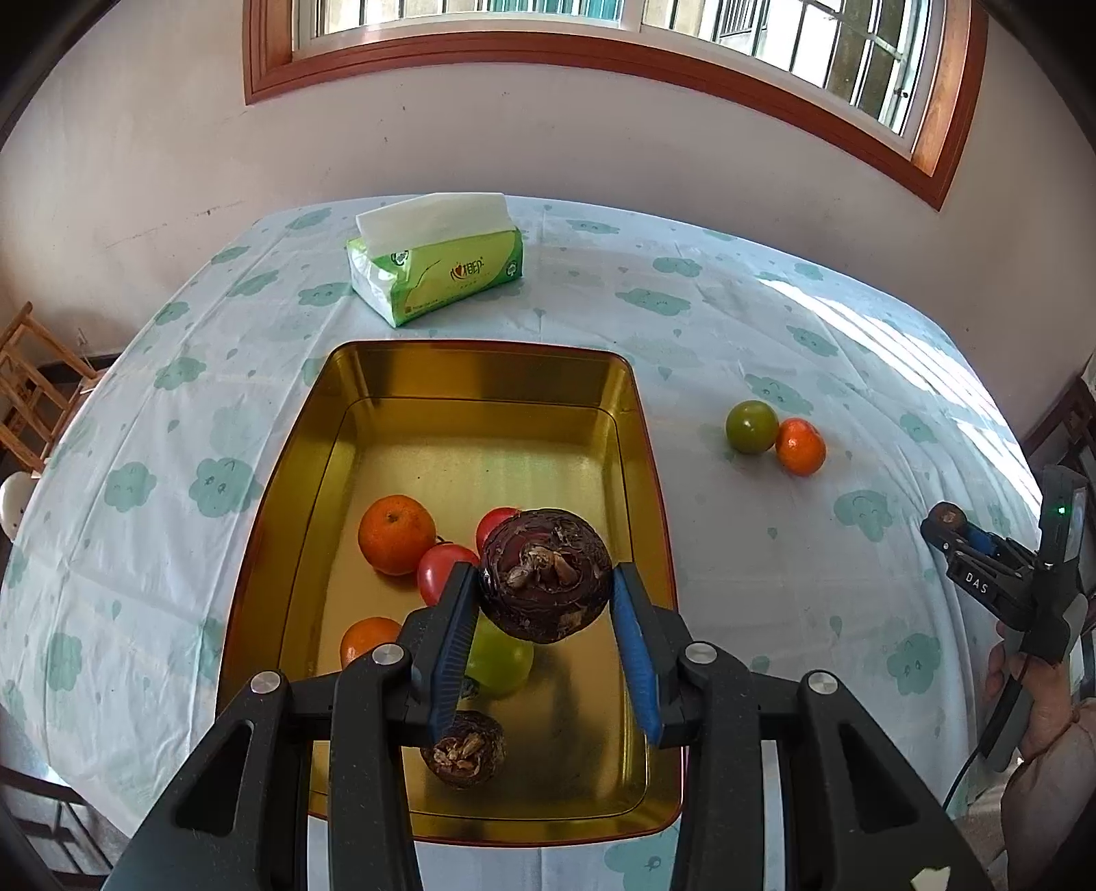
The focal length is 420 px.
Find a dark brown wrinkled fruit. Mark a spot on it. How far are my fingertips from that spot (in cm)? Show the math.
Where the fingertips would meet: pixel (544, 575), depth: about 13.1 cm
Dark brown wrinkled fruit: pixel (545, 573), depth: about 10.5 cm
Ahead = object depth - fingertip depth = 10.5 - 13.1 = -2.6 cm
Right of the fingertips: about 0.0 cm
Down from the fingertips: about -0.8 cm
Total distance = sqrt(ahead^2 + right^2 + down^2) = sqrt((-2.6)^2 + 0.0^2 + (-0.8)^2) = 2.7 cm
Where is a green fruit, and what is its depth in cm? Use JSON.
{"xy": [499, 661], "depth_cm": 15.1}
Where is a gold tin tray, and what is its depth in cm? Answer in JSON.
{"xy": [481, 383], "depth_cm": 25.3}
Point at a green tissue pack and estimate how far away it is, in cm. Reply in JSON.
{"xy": [435, 268], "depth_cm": 29.5}
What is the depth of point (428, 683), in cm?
6.9
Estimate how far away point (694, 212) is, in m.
0.686
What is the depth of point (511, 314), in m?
0.330
